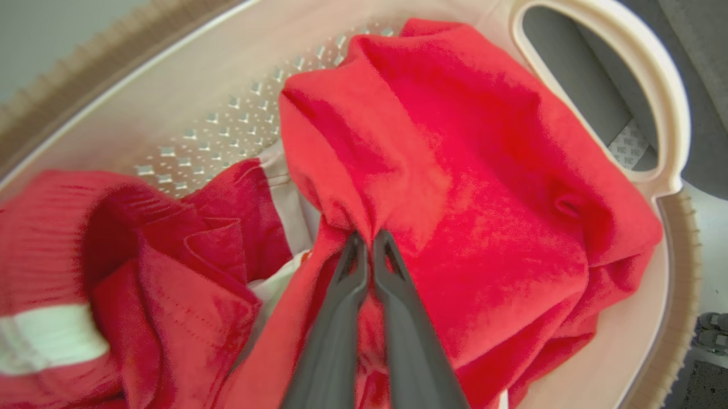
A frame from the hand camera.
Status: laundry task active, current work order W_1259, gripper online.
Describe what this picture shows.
A dark two-fingered gripper is pinching a piece of red fabric in a pale plastic basket that holds other red clothing.
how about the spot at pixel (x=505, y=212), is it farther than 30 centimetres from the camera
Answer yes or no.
no
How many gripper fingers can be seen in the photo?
Two gripper fingers can be seen.
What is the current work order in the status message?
W_1259
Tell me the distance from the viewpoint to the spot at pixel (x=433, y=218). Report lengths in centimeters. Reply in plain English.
It's about 12.3 centimetres away.
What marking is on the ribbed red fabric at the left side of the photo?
It has a white stripe across it.
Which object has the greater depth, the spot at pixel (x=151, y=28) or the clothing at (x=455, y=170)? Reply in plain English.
The clothing at (x=455, y=170) is further away.
